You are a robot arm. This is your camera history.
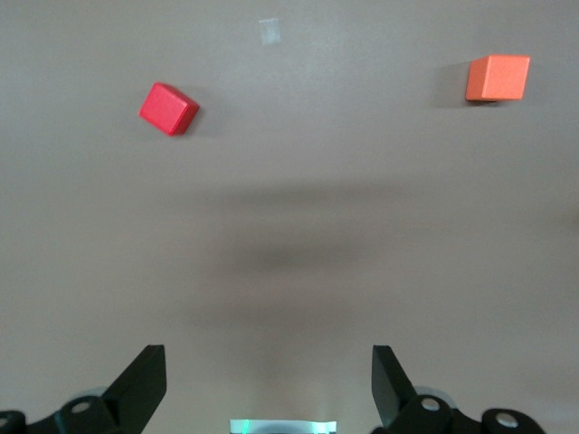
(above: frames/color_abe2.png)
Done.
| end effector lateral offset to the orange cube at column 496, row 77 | Right by 0.257 metres. |
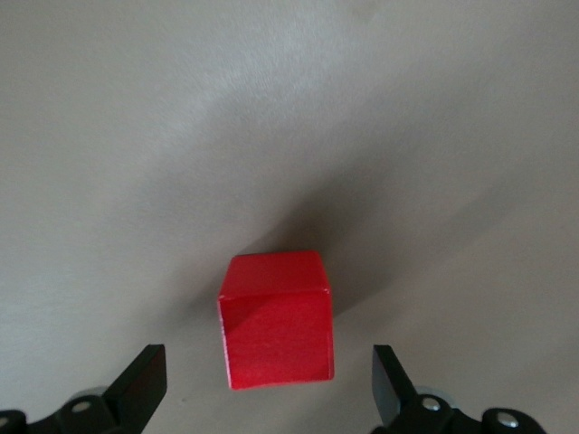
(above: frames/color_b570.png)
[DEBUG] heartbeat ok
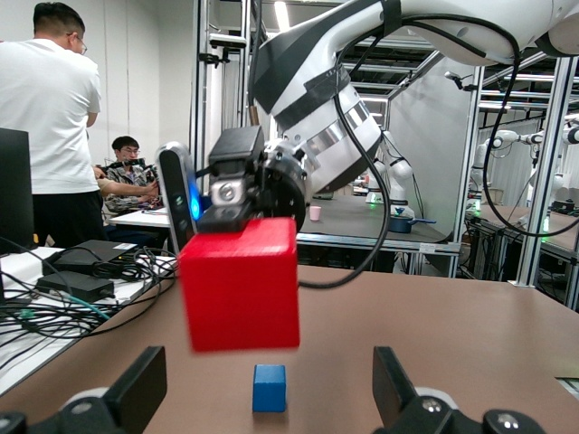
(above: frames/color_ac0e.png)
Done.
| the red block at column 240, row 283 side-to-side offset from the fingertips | Left by 0.023 metres. |
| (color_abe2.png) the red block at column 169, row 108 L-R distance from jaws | Left by 0.141 metres. |
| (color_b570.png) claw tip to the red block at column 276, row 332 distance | 0.031 metres. |
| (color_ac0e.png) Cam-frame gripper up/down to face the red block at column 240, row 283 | Up. |
